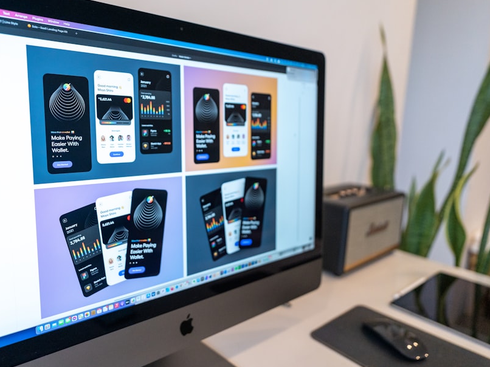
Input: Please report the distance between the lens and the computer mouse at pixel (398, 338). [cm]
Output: 56.0 centimetres
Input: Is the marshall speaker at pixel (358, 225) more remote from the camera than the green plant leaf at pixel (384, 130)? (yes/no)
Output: no
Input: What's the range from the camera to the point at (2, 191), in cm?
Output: 36.0 centimetres
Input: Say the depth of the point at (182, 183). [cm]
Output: 46.5 centimetres
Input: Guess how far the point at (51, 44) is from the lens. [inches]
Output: 14.8 inches
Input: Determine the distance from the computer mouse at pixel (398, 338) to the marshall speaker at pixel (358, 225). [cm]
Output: 26.3 centimetres
